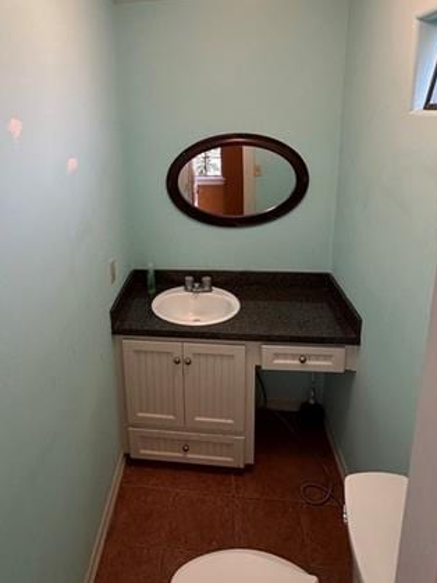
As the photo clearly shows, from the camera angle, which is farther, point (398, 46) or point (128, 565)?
point (128, 565)

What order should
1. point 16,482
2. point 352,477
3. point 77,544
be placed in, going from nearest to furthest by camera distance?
point 16,482, point 352,477, point 77,544

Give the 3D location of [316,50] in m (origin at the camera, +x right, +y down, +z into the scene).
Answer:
(0.46, -1.16, 1.92)

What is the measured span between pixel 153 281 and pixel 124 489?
1.03m

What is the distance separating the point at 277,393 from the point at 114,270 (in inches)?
50.5

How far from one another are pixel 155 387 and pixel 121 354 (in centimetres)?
23

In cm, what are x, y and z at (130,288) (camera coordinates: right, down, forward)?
(-50, -3, 229)

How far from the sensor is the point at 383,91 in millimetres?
1558

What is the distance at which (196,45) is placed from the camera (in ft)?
6.19

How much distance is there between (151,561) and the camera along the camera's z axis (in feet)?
6.35

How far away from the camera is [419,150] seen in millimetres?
1328

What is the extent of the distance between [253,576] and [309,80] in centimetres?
196

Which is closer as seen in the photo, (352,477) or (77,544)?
(352,477)

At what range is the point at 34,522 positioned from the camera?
1256 mm

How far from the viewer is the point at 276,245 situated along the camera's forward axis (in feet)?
7.68

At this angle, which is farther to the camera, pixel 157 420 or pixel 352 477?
pixel 157 420

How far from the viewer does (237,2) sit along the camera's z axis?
1.81 m

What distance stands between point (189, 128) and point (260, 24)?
0.59 metres

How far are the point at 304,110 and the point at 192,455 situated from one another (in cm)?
183

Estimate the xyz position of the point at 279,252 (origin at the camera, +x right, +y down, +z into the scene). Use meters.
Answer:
(0.31, -0.24, 2.36)

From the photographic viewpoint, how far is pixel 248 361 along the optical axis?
2056mm

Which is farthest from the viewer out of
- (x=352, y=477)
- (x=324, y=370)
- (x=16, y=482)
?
(x=324, y=370)

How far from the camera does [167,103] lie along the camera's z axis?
2.00m
